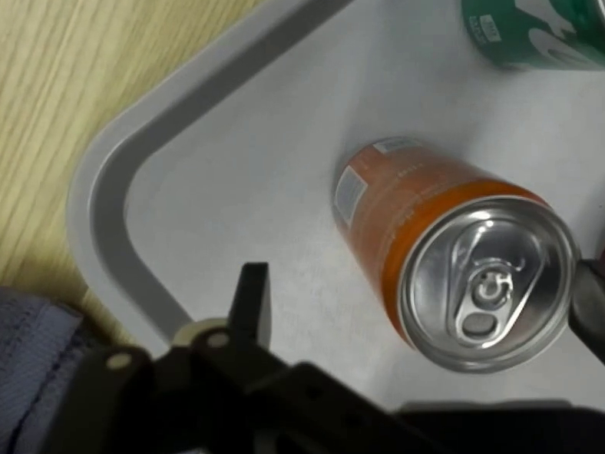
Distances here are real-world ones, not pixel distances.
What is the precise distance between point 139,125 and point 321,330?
0.125 metres

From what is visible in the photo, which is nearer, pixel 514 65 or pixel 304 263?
pixel 514 65

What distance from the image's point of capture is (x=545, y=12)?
16.0 centimetres

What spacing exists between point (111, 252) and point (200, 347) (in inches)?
5.96

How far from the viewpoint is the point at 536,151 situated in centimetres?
25.1

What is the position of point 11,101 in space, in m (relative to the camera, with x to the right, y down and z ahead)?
(-0.124, -0.054, 0.242)

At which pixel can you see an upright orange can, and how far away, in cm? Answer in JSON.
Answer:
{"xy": [418, 195], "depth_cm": 16.6}

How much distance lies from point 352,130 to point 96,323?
14.9 centimetres

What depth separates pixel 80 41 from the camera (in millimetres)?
236

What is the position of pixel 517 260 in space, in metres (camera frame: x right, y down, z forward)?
(0.060, 0.009, 0.155)

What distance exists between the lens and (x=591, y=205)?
257mm

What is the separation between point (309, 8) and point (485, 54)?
3.00 inches

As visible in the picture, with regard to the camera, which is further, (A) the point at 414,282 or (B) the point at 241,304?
(A) the point at 414,282

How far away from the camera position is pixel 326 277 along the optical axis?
0.863ft

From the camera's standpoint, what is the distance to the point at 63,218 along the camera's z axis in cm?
25.5

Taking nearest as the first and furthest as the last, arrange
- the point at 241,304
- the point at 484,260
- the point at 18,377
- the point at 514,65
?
the point at 241,304 < the point at 484,260 < the point at 514,65 < the point at 18,377

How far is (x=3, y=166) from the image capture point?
9.78 inches

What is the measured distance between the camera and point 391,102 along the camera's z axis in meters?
0.244
